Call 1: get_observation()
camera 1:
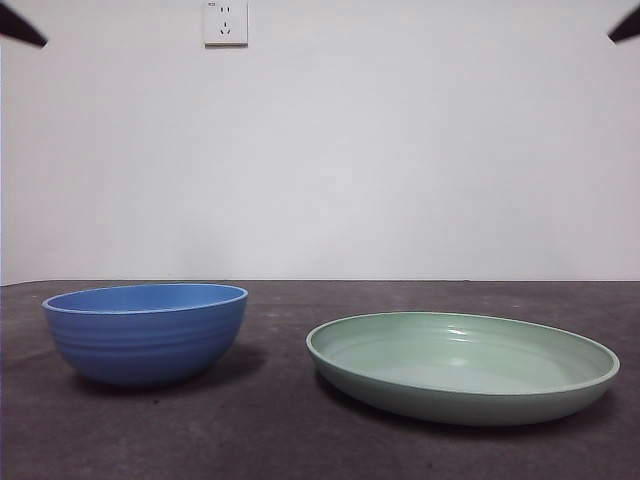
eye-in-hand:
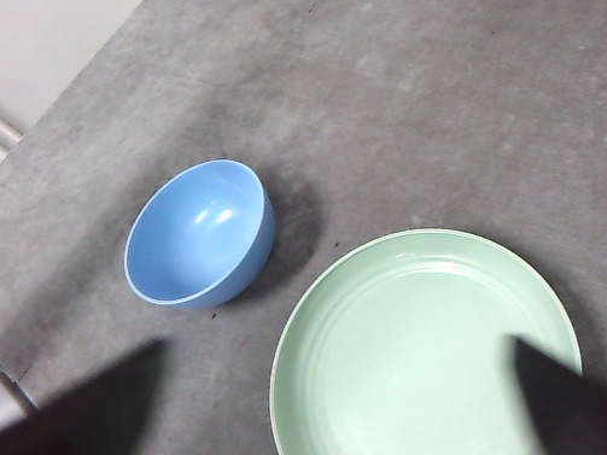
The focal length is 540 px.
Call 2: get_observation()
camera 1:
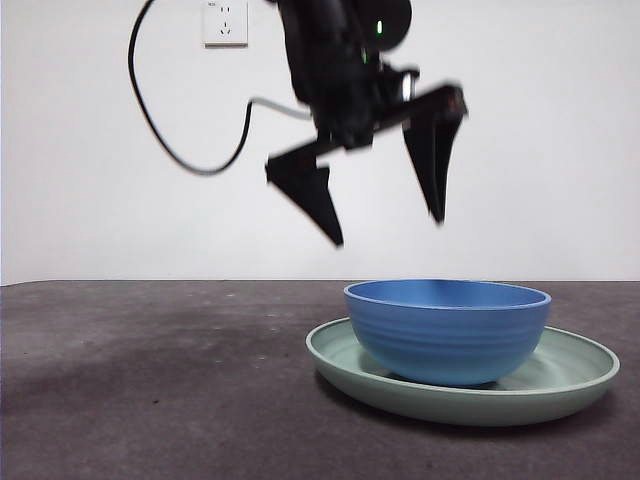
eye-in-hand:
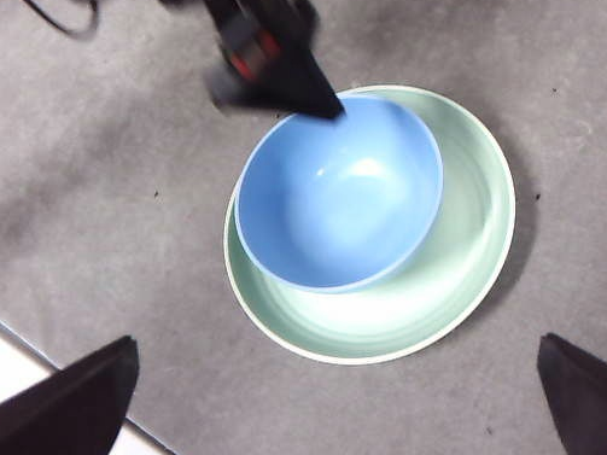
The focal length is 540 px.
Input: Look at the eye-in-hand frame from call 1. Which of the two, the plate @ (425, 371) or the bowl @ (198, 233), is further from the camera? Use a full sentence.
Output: Out of the plate @ (425, 371) and the bowl @ (198, 233), the one further from the camera is the bowl.
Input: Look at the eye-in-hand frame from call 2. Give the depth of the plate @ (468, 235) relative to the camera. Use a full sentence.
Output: From where the picture was taken, the plate @ (468, 235) is about 350 mm away.
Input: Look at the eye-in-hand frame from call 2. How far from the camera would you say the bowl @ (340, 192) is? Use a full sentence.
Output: Measured from the camera, the bowl @ (340, 192) is 394 mm away.
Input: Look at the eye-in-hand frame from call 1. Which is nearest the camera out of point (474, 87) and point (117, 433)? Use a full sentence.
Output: Between point (474, 87) and point (117, 433), the one more in the foreground is point (117, 433).
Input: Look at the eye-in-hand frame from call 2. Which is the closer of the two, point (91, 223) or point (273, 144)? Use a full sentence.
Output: Comparing how far point (91, 223) and point (273, 144) are from the camera, the nearer is point (273, 144).
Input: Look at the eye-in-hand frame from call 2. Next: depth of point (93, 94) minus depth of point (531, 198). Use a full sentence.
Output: Point (93, 94) is more remote from the camera than point (531, 198) by 193 mm.
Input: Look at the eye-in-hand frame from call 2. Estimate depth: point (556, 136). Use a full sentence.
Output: The range from the camera to point (556, 136) is 355 mm.
